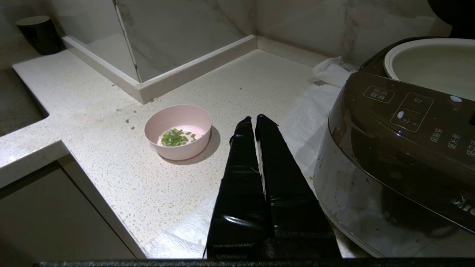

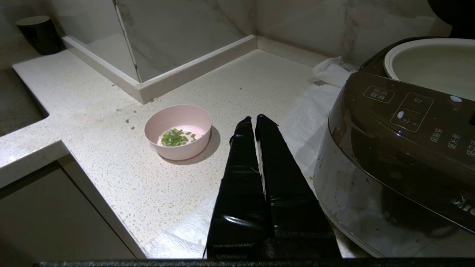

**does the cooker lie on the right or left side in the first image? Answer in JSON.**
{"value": "right"}

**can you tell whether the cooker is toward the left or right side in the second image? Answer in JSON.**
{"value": "right"}

